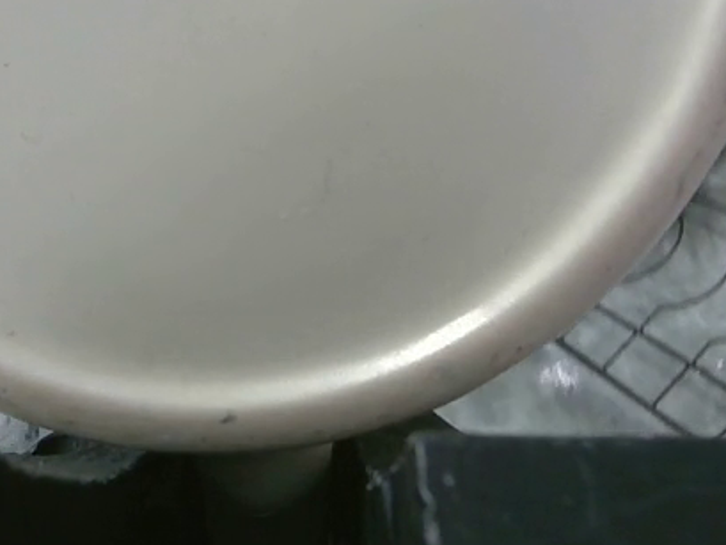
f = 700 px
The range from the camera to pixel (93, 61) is 58 mm.
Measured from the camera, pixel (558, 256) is 64 mm away.
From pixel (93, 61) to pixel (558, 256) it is 45 mm.
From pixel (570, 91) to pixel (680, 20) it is 12 mm.
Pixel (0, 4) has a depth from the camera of 57 mm.
